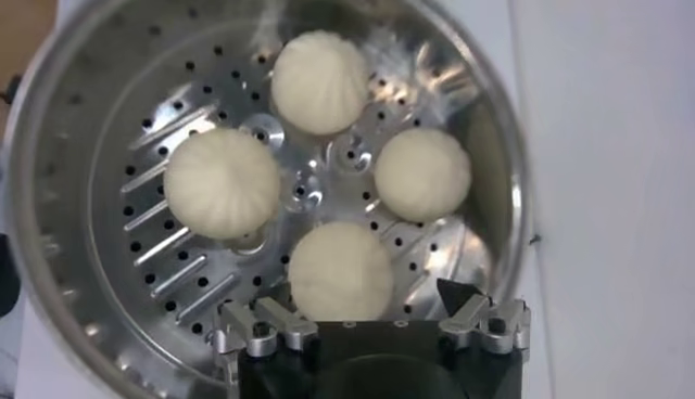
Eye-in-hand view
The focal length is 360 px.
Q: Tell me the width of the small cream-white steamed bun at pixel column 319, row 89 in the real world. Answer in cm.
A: About 6.9 cm.
